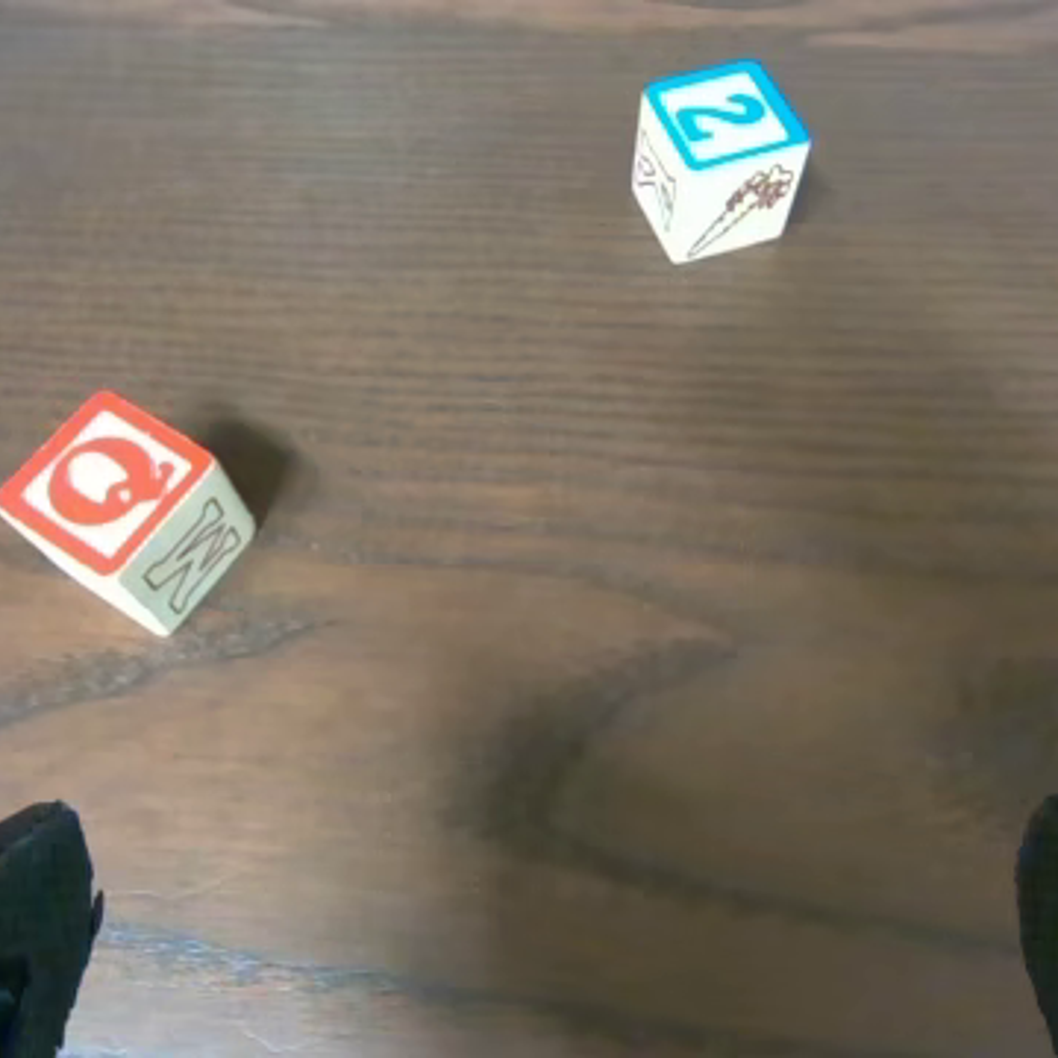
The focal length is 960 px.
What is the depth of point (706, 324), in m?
0.224
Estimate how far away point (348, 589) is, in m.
0.196
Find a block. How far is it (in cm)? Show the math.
Location: (721, 142)
Endpoints: (698, 71), (741, 245)
Span in the image = √((741 - 698)² + (245 - 71)²) = 179 px
Actual span ≈ 4.0 cm
Depth = focal length × actual span / span in the image = 960 × 4.0 / 179 = 21.5 cm
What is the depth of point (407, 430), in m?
0.212
